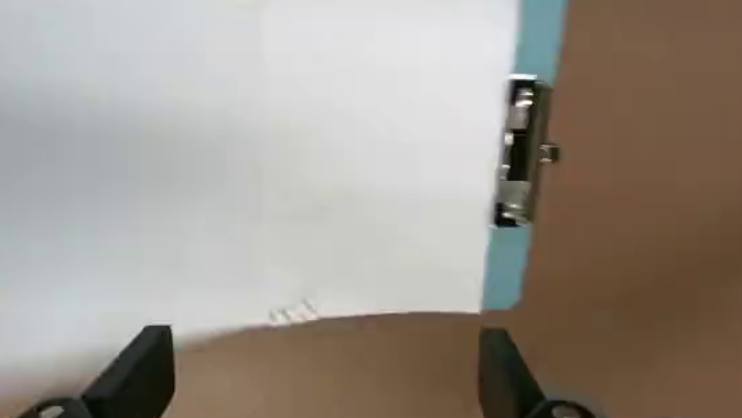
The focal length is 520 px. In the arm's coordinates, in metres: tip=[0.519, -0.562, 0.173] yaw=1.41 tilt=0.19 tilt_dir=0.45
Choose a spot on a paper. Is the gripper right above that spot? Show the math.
Paper: at (223, 146)
Where the gripper would land: (318, 174)
Error right in the image ≈ -0.056 m
Error up in the image ≈ 0.019 m
Image right, in the arm's axes = (cos(yaw), sin(yaw)) = (cos(1.41), sin(1.41)) = (0.160, 0.987)
Image up, in the arm's axes = (-sin(yaw), cos(yaw)) = (-0.987, 0.160)
Move = error right × image right + error up × image up = -0.056 × (0.160, 0.987) + 0.019 × (-0.987, 0.160) = (-0.028, -0.052) m
New position = tip + move = (0.519, -0.562) + (-0.028, -0.052) = (0.491, -0.614) m
Length of the move = √((-0.028)² + (-0.052)²) = 0.059 m
Lined up (within 0.02 m)? 0.059 ≥ 0.02, so no
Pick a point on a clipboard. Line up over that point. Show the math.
Clipboard: at (536, 26)
Where the gripper would land: (318, 174)
Error right in the image ≈ 0.132 m
Error up in the image ≈ 0.086 m
Image right, in the arm's axes = (cos(yaw), sin(yaw)) = (cos(1.41), sin(1.41)) = (0.160, 0.987)
Image up, in the arm's axes = (-sin(yaw), cos(yaw)) = (-0.987, 0.160)
Move = error right × image right + error up × image up = 0.132 × (0.160, 0.987) + 0.086 × (-0.987, 0.160) = (-0.064, 0.144) m
New position = tip + move = (0.519, -0.562) + (-0.064, 0.144) = (0.455, -0.418) m
Length of the move = √((-0.064)² + 0.144²) = 0.158 m
Lined up to begin with (within 0.02 m)? 0.158 ≥ 0.02, so no
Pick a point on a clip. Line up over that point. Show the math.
Clip: at (518, 153)
Where the gripper would land: (318, 174)
Error right in the image ≈ 0.124 m
Error up in the image ≈ 0.010 m
Image right, in the arm's axes = (cos(yaw), sin(yaw)) = (cos(1.41), sin(1.41)) = (0.160, 0.987)
Image up, in the arm's axes = (-sin(yaw), cos(yaw)) = (-0.987, 0.160)
Move = error right × image right + error up × image up = 0.124 × (0.160, 0.987) + 0.010 × (-0.987, 0.160) = (0.010, 0.124) m
New position = tip + move = (0.519, -0.562) + (0.010, 0.124) = (0.529, -0.438) m
Length of the move = √(0.010² + 0.124²) = 0.124 m
Lined up to begin with (within 0.02 m)? 0.124 ≥ 0.02, so no
